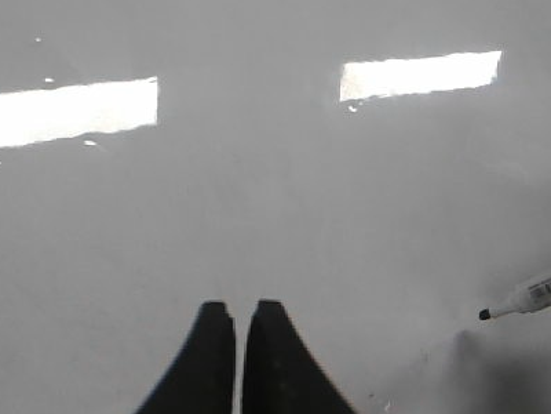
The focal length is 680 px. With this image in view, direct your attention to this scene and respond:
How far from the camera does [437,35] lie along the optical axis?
1.380 feet

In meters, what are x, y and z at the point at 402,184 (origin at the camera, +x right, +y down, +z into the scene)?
(0.066, -0.012, 0.358)

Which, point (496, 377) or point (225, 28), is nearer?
point (225, 28)

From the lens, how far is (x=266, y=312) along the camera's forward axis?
110 mm

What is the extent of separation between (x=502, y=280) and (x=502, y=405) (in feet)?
0.216

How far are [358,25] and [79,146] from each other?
0.621ft

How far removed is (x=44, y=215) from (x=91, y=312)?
38 millimetres

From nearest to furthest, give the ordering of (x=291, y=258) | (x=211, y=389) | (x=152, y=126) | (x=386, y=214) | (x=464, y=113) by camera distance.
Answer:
(x=211, y=389) → (x=152, y=126) → (x=291, y=258) → (x=386, y=214) → (x=464, y=113)

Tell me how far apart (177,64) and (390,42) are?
0.149 metres

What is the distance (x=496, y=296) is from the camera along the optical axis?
373mm

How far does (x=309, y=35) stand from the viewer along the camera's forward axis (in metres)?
0.351

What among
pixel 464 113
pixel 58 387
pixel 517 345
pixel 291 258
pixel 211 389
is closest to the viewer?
pixel 211 389

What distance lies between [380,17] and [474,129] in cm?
8.8

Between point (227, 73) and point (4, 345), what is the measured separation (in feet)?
0.502

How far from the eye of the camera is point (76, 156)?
256 mm

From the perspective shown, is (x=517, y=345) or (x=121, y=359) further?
(x=517, y=345)

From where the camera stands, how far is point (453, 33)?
43.1cm

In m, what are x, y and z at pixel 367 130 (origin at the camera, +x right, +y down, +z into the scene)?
(0.048, -0.040, 0.355)

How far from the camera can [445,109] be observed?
40.1 centimetres

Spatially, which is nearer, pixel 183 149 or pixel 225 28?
pixel 183 149

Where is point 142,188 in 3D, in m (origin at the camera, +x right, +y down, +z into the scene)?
(-0.053, -0.007, 0.268)

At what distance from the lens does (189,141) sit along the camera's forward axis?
28.8 centimetres

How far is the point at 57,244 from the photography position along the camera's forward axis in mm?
242
